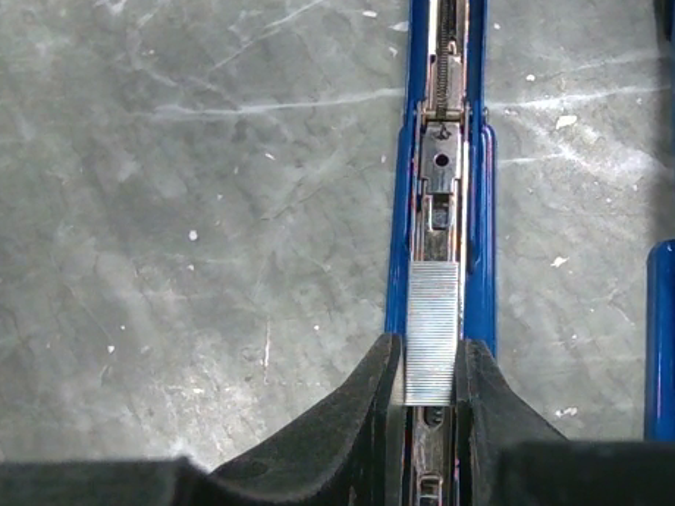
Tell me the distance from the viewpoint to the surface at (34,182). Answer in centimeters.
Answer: Approximately 24.3 centimeters.
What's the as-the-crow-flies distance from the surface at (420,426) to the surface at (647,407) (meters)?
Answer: About 0.074 meters, straight-line.
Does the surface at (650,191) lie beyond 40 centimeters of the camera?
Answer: no
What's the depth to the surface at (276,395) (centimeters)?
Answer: I'd estimate 20.5 centimeters.
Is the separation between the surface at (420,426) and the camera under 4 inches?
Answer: no
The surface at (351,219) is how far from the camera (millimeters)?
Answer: Depth: 214 millimeters.
